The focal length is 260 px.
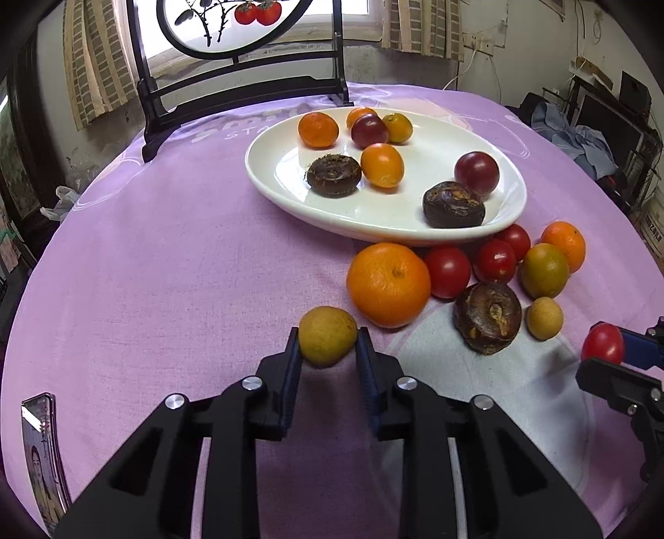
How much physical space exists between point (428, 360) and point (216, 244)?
0.522 feet

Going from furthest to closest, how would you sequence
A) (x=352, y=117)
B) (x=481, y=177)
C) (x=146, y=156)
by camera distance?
(x=146, y=156)
(x=352, y=117)
(x=481, y=177)

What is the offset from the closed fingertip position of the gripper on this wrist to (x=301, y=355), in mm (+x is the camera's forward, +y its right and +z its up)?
(-21, -11, -2)

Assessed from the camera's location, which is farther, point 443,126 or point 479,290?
point 443,126

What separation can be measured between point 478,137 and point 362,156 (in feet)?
0.539

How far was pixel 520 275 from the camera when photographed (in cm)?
14.7

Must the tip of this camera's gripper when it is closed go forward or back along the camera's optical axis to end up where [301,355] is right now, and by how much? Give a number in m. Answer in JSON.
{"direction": "back", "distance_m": 0.021}

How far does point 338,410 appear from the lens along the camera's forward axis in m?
0.107

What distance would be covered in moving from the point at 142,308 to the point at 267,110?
0.379 m

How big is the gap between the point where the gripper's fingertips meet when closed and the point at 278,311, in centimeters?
3.3

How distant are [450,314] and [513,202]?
0.109 metres

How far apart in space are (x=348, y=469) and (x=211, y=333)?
0.335 feet

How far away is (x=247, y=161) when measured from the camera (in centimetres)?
18.0

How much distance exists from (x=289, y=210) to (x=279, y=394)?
0.103 metres

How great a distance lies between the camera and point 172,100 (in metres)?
0.731

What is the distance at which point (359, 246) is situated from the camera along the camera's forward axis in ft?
0.546

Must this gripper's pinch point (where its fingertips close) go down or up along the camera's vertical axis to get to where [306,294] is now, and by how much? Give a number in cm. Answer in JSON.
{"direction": "up", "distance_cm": 2.2}

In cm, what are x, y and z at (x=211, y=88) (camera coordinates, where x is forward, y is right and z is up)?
(75.1, -47.1, 74.4)

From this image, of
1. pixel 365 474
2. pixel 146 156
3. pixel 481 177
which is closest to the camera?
pixel 365 474

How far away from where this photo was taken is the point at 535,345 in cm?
11.5

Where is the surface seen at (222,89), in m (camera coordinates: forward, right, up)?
(0.769, -0.427, 0.741)

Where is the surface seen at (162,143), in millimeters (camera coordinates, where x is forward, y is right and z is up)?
(350, -302, 236)

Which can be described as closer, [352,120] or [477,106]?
[352,120]

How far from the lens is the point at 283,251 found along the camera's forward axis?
16.8cm

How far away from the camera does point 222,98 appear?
339 millimetres

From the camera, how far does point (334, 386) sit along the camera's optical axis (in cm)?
11.4

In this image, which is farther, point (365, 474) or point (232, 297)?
point (232, 297)
